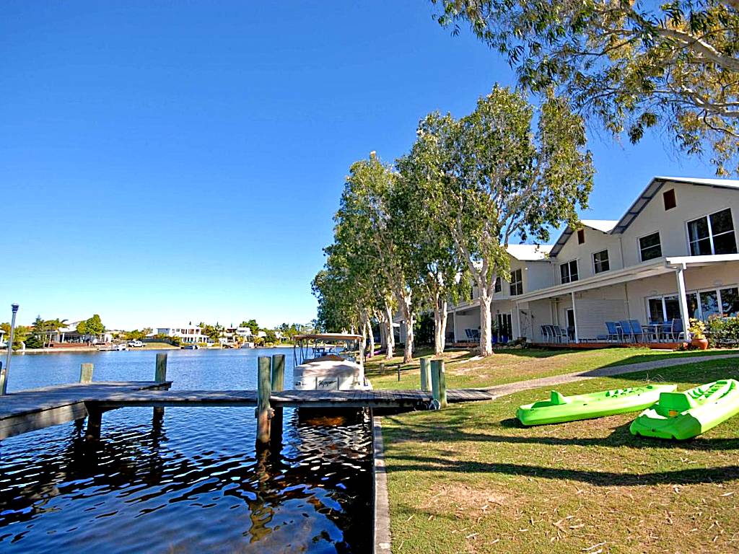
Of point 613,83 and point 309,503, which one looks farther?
point 613,83

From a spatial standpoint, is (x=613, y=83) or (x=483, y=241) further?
(x=483, y=241)

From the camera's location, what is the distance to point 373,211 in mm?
30031

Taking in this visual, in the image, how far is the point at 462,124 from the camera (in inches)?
904

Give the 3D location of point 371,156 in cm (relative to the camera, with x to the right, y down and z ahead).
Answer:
(12, -795, 3064)

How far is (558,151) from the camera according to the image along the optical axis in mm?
21453

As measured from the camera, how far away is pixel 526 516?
4.98 metres

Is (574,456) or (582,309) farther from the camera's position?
(582,309)

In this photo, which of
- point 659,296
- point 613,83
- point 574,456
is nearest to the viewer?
point 574,456

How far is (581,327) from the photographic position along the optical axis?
24797 millimetres

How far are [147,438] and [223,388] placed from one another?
12.1 metres

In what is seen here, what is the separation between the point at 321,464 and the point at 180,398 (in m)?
4.88

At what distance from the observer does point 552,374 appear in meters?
15.9

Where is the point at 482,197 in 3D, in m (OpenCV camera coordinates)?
(5.66, -4.00, 23.23)

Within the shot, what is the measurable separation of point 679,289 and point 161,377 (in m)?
19.8

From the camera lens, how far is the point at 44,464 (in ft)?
37.1

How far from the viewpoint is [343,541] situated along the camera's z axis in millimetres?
6699

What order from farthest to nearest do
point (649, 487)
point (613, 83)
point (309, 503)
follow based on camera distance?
point (613, 83) → point (309, 503) → point (649, 487)

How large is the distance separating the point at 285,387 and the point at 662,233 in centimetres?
1940

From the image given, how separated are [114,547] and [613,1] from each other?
12256 mm

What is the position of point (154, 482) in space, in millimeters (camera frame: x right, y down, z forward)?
(-4521, 4339, 9758)

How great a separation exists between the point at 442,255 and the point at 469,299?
312 centimetres

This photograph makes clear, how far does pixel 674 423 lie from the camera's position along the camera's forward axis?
671cm
